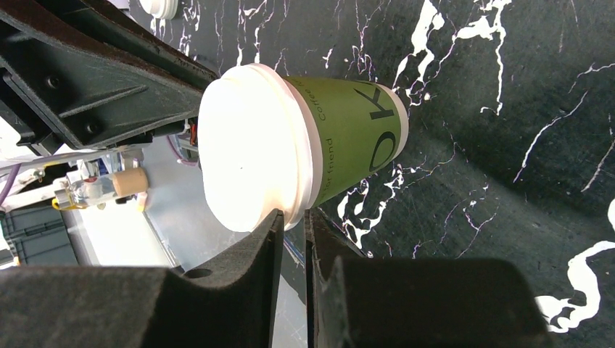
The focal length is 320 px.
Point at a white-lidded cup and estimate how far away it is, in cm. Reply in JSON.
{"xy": [299, 134], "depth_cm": 14.2}
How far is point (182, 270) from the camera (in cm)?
75.9
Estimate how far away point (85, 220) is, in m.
2.056
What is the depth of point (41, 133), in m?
0.174
